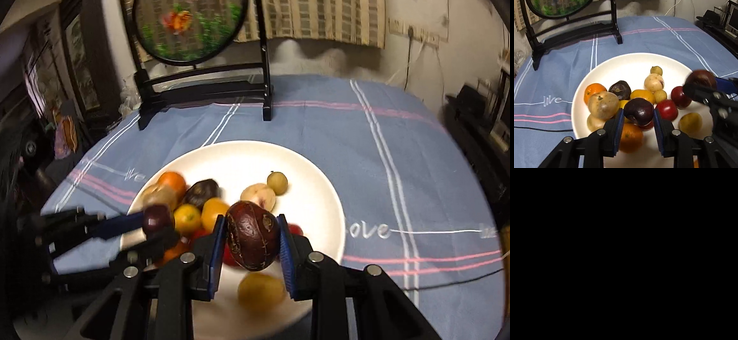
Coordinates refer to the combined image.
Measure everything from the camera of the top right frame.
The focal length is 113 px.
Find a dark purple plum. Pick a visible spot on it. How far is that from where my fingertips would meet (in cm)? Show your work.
Where the fingertips would meet: at (637, 111), depth ≈ 13.1 cm
Dark purple plum: at (639, 111), depth ≈ 10.5 cm
Forward = object depth - fingertip depth = 10.5 - 13.1 = -2.6 cm
Right of the fingertips ≈ 0.1 cm
Down from the fingertips ≈ -0.6 cm
Distance = √(forward² + right² + down²) = √((-2.6)² + 0.1² + (-0.6)²) = 2.7 cm
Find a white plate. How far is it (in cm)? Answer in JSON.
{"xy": [634, 65], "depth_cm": 26.2}
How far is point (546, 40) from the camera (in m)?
0.306
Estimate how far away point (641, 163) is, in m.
0.135
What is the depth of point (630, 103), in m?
0.113
